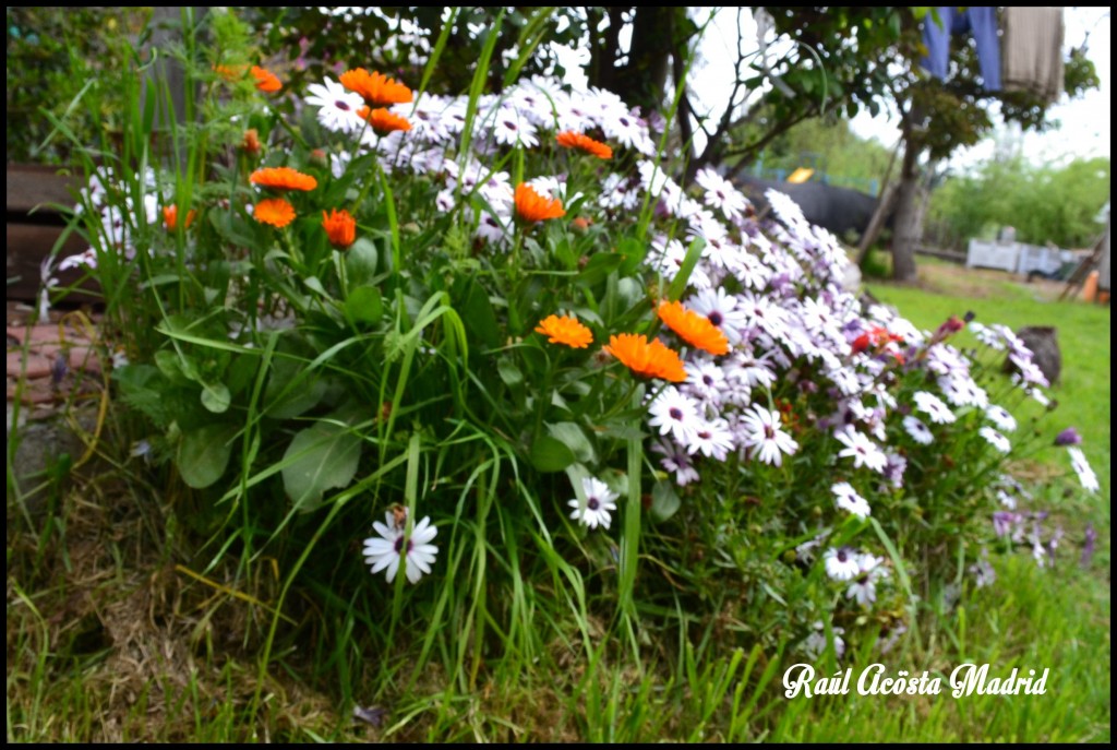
What's the distance from my viewpoint to the broad green leaf at pixel <320, 463>? 1.50 m
What's the distance from my viewpoint to the wooden plank at pixel <38, 188>? 2.48 m
What's the distance from my viewpoint to the daisy bush? 1.55 m
What's the distance from my viewpoint to the spot at pixel <308, 429>? 1.53 m
